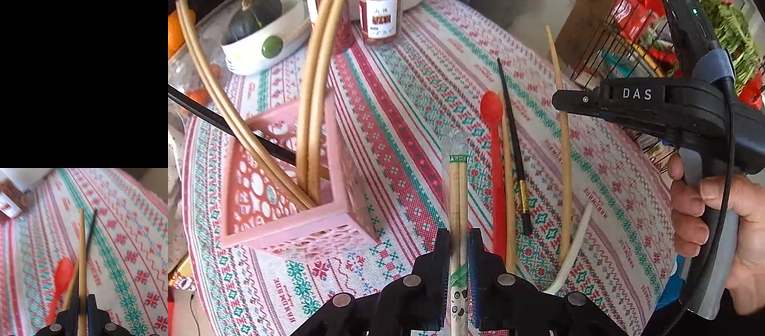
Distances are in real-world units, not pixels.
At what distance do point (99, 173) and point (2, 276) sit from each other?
29.2 cm

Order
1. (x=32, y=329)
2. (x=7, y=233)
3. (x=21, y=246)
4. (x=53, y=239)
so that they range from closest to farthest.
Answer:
(x=32, y=329) < (x=53, y=239) < (x=21, y=246) < (x=7, y=233)

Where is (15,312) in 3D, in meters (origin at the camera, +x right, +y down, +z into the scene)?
(-0.112, 0.097, 0.197)

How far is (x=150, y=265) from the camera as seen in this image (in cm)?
15.5

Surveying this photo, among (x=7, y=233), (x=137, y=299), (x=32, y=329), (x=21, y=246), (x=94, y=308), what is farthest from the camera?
(x=7, y=233)

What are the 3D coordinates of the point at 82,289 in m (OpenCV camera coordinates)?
(-0.001, 0.033, 0.125)

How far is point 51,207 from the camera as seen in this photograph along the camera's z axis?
0.274 metres

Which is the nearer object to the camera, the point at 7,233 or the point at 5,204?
the point at 5,204

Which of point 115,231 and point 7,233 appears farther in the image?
point 7,233

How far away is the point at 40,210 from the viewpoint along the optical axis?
0.928 ft

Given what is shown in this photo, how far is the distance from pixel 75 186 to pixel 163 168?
0.724m

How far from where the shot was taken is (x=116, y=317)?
0.144m

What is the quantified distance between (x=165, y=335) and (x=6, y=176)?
334 millimetres

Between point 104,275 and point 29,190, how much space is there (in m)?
0.288

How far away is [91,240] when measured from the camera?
0.203 meters

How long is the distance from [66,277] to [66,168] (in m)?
0.294

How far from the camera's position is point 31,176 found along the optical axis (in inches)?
11.34

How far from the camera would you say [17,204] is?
9.76 inches

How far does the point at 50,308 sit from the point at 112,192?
0.690 ft

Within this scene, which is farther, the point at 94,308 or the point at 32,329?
the point at 32,329

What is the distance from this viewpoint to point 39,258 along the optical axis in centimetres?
22.6

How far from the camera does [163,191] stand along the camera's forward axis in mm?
577

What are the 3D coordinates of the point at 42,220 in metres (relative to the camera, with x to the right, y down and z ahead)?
(-0.081, -0.062, 0.266)
